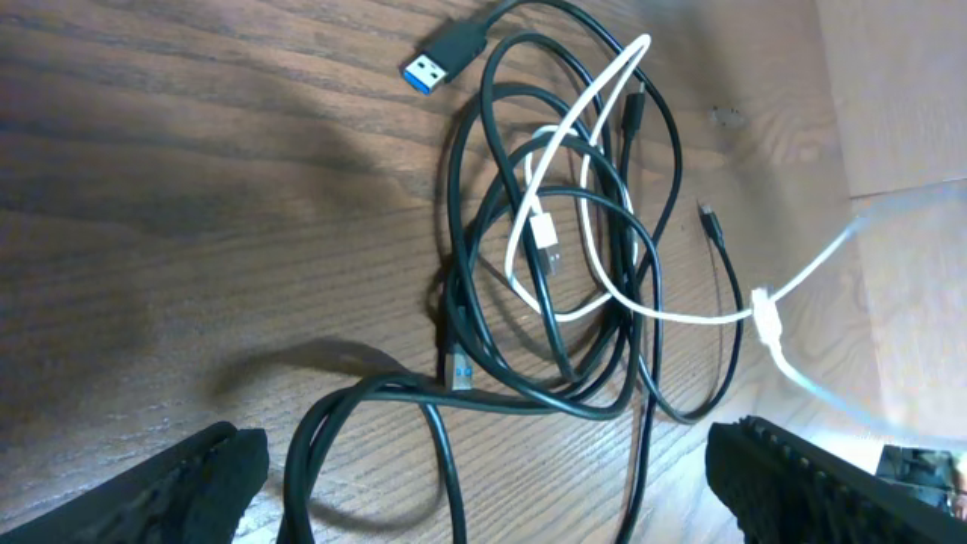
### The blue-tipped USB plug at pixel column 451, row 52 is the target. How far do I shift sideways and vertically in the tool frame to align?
Move the gripper 1.4cm to the left and 6.6cm up.

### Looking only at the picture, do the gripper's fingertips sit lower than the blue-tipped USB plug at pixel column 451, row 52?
Yes.

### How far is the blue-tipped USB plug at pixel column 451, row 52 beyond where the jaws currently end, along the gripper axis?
13.9cm along the approach axis.

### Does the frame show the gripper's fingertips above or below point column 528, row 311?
In the frame, the gripper's fingertips are below point column 528, row 311.

